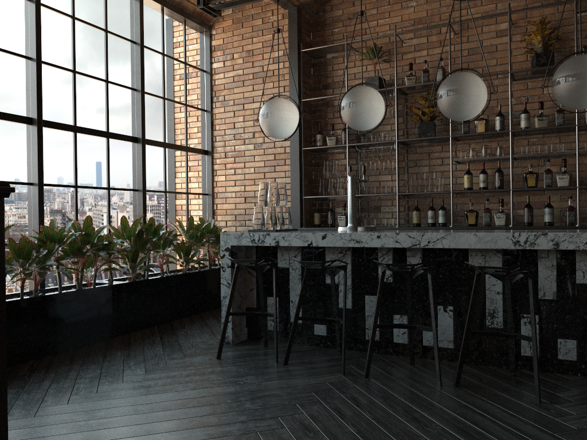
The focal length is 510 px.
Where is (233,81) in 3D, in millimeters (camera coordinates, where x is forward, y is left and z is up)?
(6365, 750, 1740)

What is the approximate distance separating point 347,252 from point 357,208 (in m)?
2.22

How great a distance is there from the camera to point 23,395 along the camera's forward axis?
2.96 metres

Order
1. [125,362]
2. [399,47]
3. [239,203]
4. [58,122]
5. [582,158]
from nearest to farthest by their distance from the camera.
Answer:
[125,362]
[58,122]
[582,158]
[399,47]
[239,203]

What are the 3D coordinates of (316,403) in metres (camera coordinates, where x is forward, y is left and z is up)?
(2.76, -0.12, -0.99)

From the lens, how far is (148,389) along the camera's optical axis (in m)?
3.03

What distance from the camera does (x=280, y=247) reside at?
4.09 meters

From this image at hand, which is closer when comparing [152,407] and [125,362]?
[152,407]

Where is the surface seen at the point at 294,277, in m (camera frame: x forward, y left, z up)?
(4.03, -0.01, -0.45)

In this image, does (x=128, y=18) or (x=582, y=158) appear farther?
(x=128, y=18)

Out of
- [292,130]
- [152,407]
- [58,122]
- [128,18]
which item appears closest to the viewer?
[152,407]

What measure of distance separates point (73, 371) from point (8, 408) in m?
0.66

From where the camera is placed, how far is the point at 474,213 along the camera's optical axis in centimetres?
521

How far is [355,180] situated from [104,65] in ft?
9.47

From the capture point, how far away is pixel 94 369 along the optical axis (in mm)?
3445

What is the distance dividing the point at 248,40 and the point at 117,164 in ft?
7.58

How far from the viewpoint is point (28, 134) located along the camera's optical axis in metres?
4.33

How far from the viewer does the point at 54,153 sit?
4.55 metres

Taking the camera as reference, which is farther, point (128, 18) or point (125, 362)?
point (128, 18)

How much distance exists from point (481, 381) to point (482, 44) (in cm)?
377

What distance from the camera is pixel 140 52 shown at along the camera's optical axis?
540cm

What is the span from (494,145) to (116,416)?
175 inches

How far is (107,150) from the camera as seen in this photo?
5076 mm
